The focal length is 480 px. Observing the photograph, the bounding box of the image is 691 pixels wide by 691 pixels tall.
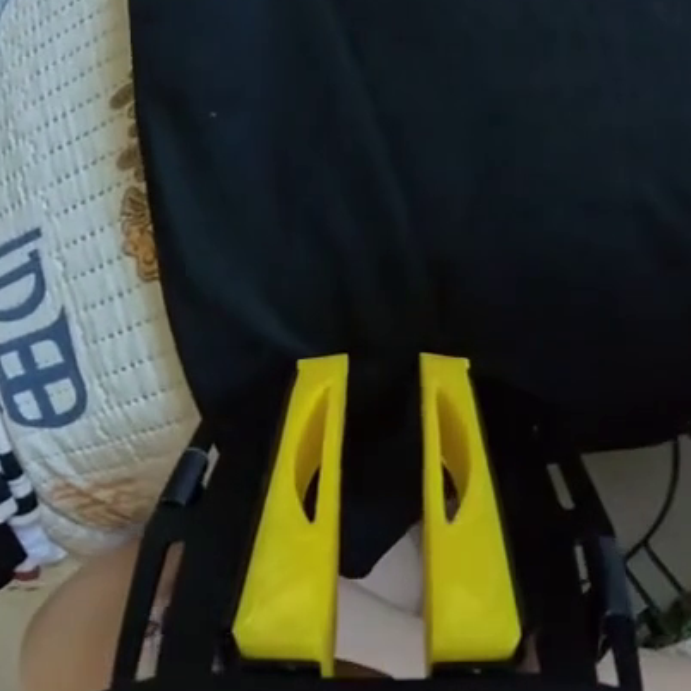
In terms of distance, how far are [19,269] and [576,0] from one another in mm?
257

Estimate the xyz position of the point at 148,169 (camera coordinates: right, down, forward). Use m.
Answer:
(-0.075, -0.066, 0.167)

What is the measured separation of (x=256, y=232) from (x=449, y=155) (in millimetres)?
74

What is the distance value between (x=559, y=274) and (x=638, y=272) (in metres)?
0.03

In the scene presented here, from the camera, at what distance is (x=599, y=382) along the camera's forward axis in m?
0.18

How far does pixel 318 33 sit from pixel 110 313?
136 millimetres

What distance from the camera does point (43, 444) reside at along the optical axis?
20.2 cm

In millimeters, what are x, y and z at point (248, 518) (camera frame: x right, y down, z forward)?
(-17, 30, 80)

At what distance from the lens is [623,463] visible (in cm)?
70.8

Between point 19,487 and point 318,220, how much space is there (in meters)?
0.19

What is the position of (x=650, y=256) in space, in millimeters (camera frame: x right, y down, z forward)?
(117, -35, 161)

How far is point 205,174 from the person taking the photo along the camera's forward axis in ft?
0.55

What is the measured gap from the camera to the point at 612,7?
141mm

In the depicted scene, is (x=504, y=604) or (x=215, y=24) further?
(x=215, y=24)

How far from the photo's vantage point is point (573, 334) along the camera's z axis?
0.572 ft

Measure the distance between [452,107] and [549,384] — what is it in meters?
0.11

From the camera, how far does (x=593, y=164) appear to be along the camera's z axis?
155 mm

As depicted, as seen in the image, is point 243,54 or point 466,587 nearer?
point 466,587

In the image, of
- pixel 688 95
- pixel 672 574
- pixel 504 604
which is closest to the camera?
pixel 504 604

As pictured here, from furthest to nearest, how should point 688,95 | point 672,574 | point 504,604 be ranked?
point 672,574
point 688,95
point 504,604

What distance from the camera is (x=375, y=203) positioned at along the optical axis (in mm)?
165

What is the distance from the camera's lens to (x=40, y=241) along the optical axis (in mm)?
187

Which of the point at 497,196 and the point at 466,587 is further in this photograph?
the point at 497,196
